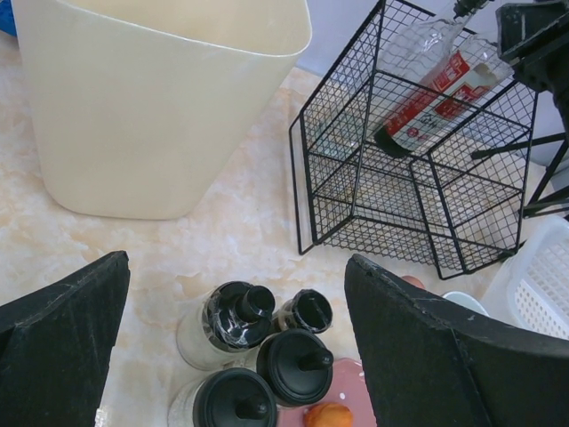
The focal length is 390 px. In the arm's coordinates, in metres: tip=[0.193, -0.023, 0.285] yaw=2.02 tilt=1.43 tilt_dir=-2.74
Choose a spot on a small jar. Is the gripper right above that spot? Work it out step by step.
Small jar: pixel (228, 399)
Spot straight below the gripper: (132, 375)
Offset right in the picture ≈ 0.058 m
Offset up in the picture ≈ -0.030 m
Picture right, in the arm's axes = (cos(yaw), sin(yaw)) = (cos(2.02), sin(2.02)) = (-0.434, 0.901)
Picture up, in the arm's axes = (-sin(yaw), cos(yaw)) = (-0.901, -0.434)
Move = offset right × picture right + offset up × picture up = 0.058 × (-0.434, 0.901) + (-0.030) × (-0.901, -0.434) = (0.002, 0.065) m
New position = tip + move = (0.193, -0.023) + (0.002, 0.065) = (0.195, 0.042) m
Distance to move = √(0.002² + 0.065²) = 0.065 m
Lined up (within 0.02 m)? 0.065 ≥ 0.02, so no
